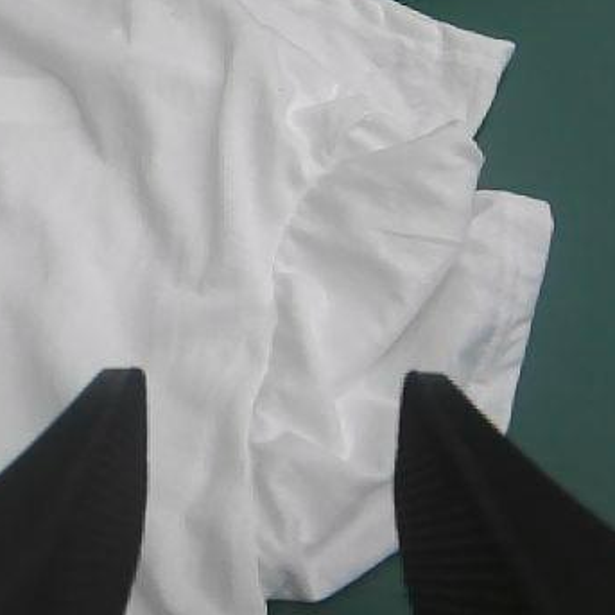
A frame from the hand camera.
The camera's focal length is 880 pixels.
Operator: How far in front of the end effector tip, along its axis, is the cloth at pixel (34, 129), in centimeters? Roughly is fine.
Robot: 28 centimeters
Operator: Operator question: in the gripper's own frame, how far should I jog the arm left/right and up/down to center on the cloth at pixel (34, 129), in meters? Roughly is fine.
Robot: 0.10 meters to the left, 0.04 meters down
